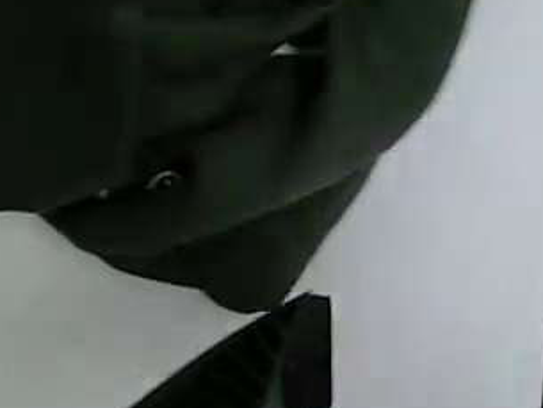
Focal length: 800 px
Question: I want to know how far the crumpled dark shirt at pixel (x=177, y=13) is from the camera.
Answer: About 0.206 m

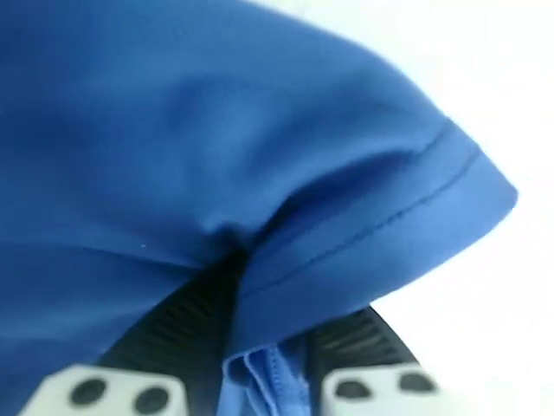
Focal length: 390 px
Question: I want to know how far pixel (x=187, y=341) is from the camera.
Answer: About 0.091 m

